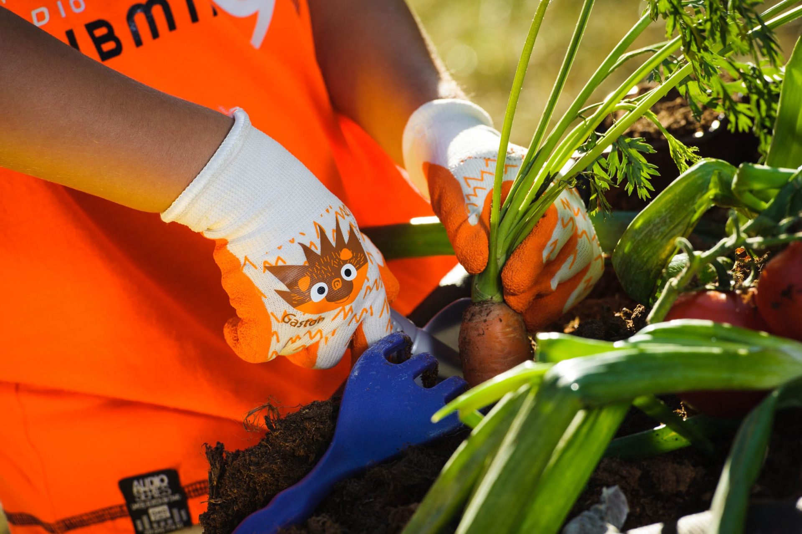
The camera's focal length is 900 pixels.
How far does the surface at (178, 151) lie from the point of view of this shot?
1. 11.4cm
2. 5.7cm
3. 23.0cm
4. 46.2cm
4. 46.2cm

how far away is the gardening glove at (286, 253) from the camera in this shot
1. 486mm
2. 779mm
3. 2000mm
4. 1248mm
1. 486mm

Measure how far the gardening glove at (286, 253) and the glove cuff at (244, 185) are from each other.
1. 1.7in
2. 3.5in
1. 1.7in

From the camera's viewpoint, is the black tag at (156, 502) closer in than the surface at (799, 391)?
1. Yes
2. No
2. No

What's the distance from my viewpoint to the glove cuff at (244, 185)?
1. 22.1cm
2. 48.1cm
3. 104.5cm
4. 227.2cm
2. 48.1cm

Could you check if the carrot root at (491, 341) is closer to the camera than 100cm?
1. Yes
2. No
1. Yes

